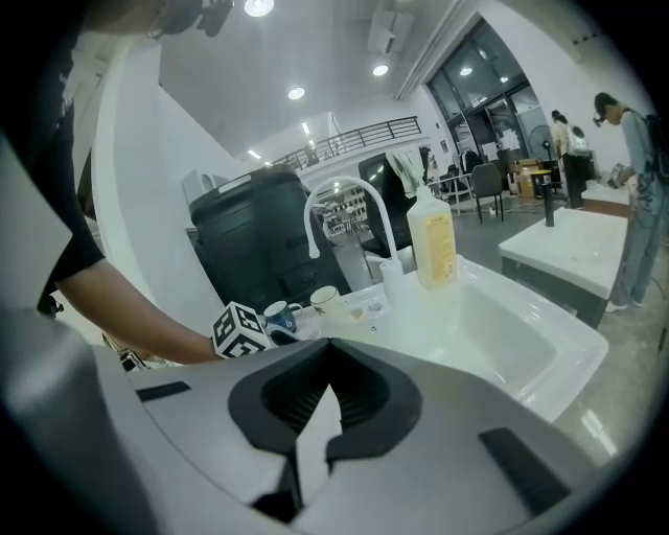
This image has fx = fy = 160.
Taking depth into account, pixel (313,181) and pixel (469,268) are 224.3 inches apart.
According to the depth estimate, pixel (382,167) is 30.7 inches from the camera.
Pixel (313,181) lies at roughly 203.3 inches from the camera.
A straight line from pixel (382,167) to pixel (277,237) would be 26.5 inches long.
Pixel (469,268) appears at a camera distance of 14.9 inches.
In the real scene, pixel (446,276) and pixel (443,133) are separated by 267.3 inches, point to point.
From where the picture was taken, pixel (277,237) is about 24.6 inches away.
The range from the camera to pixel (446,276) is 14.4 inches.
